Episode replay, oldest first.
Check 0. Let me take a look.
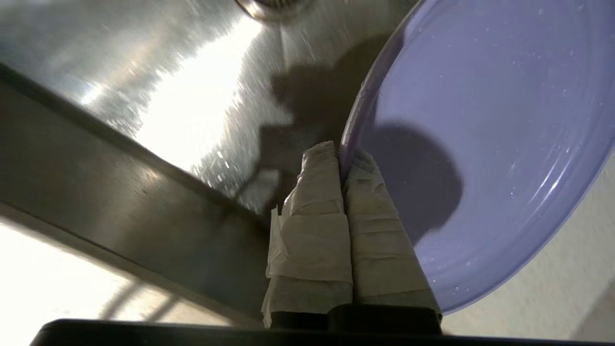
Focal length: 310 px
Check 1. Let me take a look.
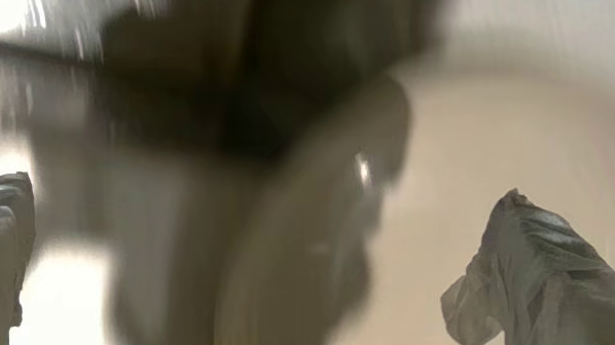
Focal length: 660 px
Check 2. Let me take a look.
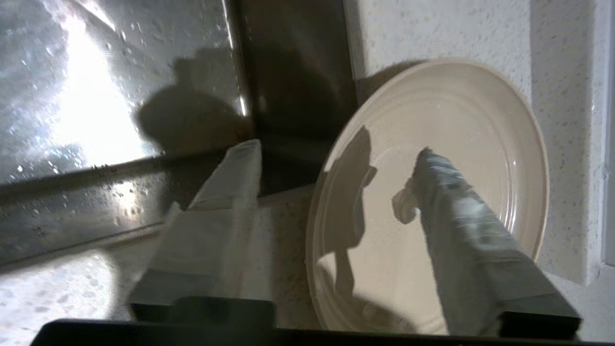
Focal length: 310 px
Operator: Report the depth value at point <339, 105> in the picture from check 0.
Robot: 42 cm
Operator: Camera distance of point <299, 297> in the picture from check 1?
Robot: 27 cm
